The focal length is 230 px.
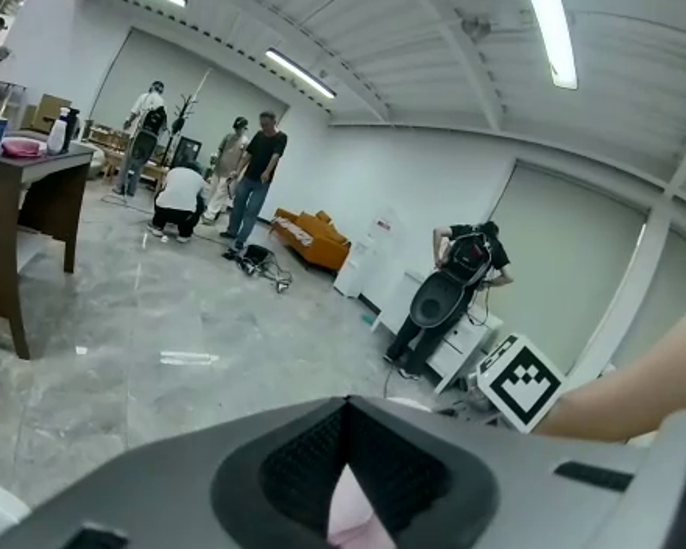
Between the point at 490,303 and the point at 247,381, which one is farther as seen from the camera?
the point at 490,303

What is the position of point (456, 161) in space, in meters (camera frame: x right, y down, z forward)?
(1.484, -1.500, 2.777)

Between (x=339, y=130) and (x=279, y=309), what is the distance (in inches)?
169.90

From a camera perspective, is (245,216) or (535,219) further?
(245,216)

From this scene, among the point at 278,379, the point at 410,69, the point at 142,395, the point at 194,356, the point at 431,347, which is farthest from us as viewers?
the point at 410,69

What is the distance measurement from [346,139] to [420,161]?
6.267 feet

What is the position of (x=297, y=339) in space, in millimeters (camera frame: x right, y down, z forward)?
(-349, 490, 1723)

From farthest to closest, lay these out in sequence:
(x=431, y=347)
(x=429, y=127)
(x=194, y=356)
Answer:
(x=429, y=127)
(x=431, y=347)
(x=194, y=356)

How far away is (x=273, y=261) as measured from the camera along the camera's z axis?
294.8 centimetres

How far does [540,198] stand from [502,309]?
129.2 cm

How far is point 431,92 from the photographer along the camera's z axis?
2.52 m

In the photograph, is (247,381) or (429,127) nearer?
(247,381)

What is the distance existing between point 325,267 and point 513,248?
2729 millimetres

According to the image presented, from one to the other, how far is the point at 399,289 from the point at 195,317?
1.90m

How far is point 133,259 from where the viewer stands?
1480mm

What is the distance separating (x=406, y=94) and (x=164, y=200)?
10.892ft

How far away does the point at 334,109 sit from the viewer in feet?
14.43

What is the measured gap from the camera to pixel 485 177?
8.155 ft

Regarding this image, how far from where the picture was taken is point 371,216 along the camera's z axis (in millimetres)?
3584

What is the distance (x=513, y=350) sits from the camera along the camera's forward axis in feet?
0.60

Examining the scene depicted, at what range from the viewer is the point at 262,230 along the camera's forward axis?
4446 mm

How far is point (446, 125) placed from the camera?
2.74 m

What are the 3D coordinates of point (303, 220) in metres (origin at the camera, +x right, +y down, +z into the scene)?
(-0.741, -1.010, 4.313)
